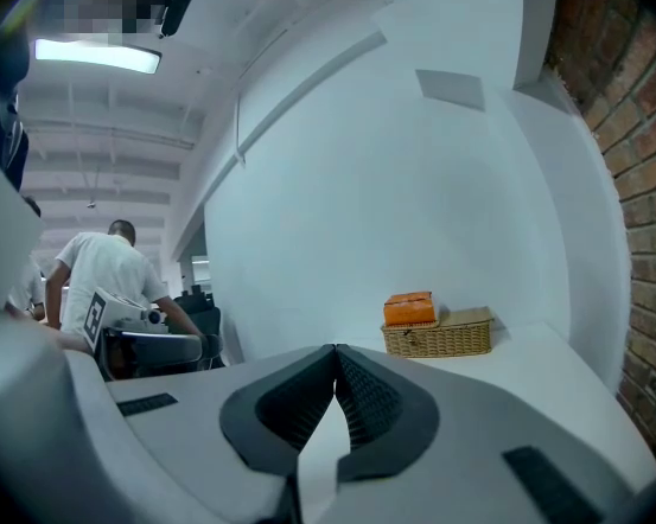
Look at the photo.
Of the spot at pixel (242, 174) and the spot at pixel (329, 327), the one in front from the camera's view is the spot at pixel (329, 327).
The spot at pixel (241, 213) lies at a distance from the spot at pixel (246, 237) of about 18.0 centimeters.
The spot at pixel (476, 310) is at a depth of 40.9 centimeters.
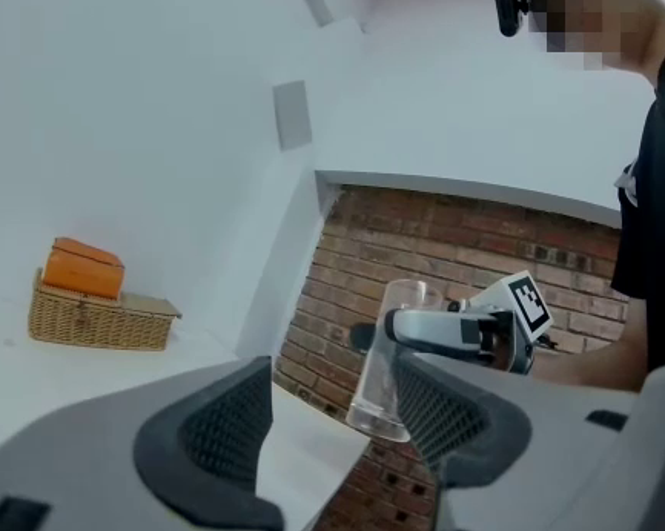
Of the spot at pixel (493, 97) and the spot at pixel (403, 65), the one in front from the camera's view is the spot at pixel (493, 97).
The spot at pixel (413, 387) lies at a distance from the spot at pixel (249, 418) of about 6.3 centimeters.
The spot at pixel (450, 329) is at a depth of 16.1 centimeters.
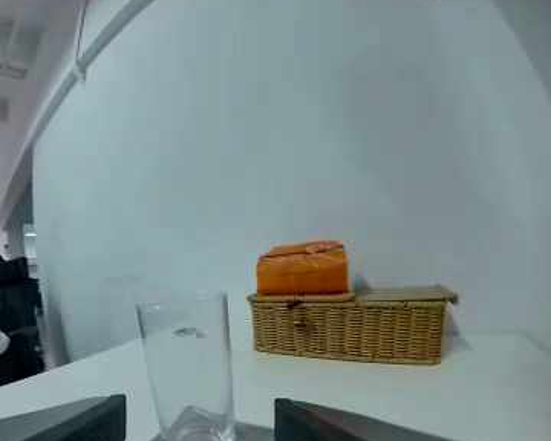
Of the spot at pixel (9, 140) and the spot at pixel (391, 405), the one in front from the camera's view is the spot at pixel (391, 405).
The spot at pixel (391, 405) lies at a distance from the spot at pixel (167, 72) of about 89.7 centimeters.
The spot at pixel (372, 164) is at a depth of 43.8 centimeters.
